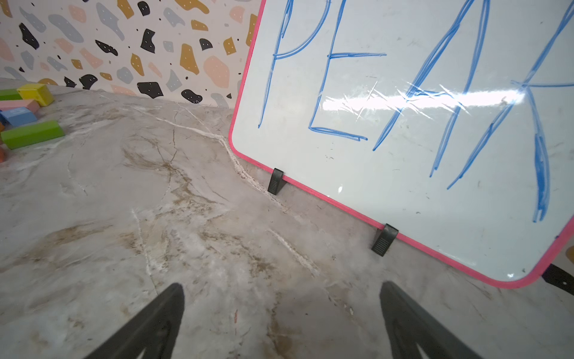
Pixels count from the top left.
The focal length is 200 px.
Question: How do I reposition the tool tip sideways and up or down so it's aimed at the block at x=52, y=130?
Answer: Move 35.5 centimeters to the left and 1.2 centimeters up to align with the block at x=52, y=130.

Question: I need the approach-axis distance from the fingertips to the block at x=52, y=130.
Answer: 24.0 centimeters along the approach axis.

